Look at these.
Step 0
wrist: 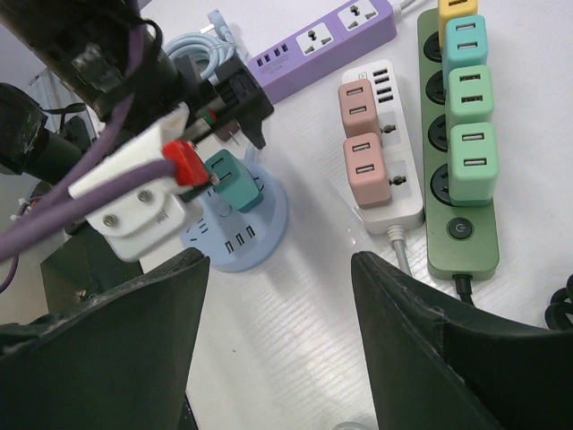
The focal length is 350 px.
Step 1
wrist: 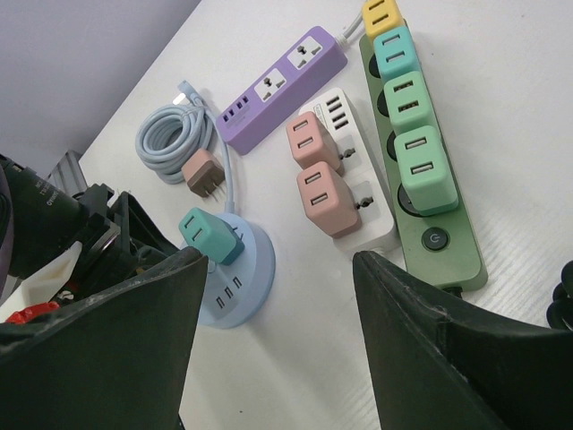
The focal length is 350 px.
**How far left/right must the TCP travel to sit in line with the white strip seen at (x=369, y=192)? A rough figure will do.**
7 cm to the right

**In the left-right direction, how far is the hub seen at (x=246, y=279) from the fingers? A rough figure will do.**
3 cm to the left

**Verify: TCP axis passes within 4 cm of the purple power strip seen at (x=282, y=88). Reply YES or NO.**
NO

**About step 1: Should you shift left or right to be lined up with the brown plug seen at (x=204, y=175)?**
left

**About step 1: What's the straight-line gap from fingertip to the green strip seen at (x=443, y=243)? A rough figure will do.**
13 cm

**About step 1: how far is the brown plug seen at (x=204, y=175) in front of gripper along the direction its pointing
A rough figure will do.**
20 cm

